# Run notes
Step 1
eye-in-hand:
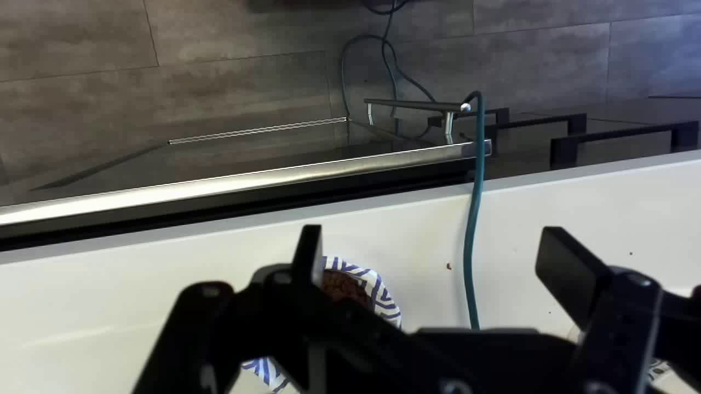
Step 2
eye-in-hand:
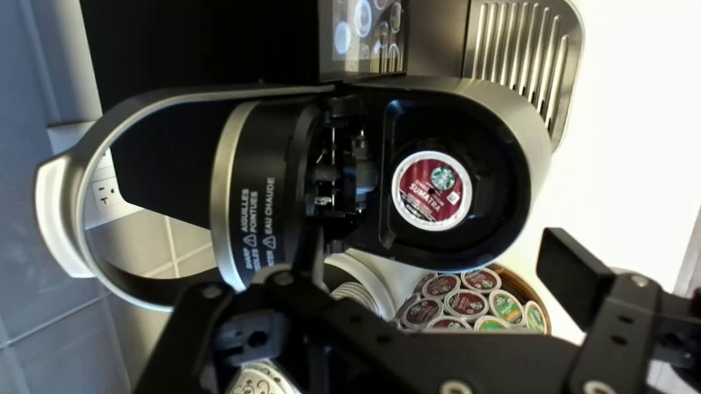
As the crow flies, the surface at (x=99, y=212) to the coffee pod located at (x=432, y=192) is seventeen inches.
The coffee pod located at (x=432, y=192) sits ten inches from the camera.
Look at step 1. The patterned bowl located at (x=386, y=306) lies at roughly fifteen inches from the camera.
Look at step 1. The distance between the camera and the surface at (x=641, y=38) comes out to sixty-six inches.
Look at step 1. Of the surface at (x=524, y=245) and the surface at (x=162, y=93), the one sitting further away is the surface at (x=162, y=93).
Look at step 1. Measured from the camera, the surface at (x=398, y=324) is sixteen inches away.
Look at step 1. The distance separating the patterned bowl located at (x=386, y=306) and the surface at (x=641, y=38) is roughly seventy-five inches.
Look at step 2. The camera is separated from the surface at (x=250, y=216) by seven inches.
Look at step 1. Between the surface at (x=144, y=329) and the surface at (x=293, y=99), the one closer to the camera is the surface at (x=144, y=329).
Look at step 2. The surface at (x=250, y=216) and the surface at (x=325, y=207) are four inches apart.
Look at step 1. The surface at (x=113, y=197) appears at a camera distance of seventeen inches.
